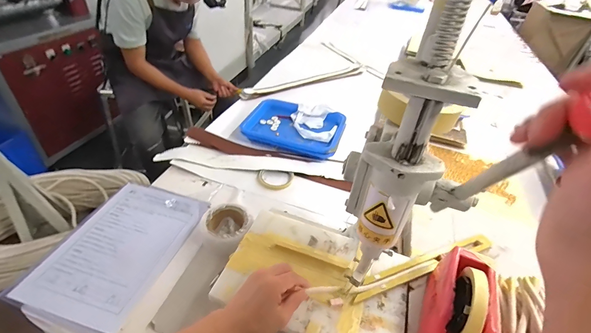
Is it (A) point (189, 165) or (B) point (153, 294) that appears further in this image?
(A) point (189, 165)

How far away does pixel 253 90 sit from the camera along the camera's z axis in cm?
103.7

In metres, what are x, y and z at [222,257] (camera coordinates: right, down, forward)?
(-0.137, 0.169, 0.569)

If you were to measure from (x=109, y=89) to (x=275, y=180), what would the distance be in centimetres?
99.9

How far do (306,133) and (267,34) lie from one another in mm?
2114

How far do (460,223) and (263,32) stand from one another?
250.6 cm

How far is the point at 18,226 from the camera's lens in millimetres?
867

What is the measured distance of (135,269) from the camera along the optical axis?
0.557m

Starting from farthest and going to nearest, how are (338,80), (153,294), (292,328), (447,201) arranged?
(338,80)
(153,294)
(292,328)
(447,201)

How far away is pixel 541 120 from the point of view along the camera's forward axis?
8.03 inches

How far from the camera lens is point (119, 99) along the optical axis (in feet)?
4.153

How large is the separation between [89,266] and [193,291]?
0.645ft

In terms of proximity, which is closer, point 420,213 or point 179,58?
point 420,213

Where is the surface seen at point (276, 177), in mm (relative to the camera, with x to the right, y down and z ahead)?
(-47, 27, 773)

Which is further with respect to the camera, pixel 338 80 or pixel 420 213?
pixel 338 80

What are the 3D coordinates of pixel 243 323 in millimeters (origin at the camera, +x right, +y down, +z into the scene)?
(-68, 206, 402)

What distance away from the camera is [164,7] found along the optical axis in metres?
1.170

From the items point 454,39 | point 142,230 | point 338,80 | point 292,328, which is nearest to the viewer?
point 454,39

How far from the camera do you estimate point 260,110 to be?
945mm

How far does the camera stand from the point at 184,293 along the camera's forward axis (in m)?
0.531

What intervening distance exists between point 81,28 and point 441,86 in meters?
1.694

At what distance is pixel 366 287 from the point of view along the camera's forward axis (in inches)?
19.29

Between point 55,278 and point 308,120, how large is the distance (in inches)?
27.46
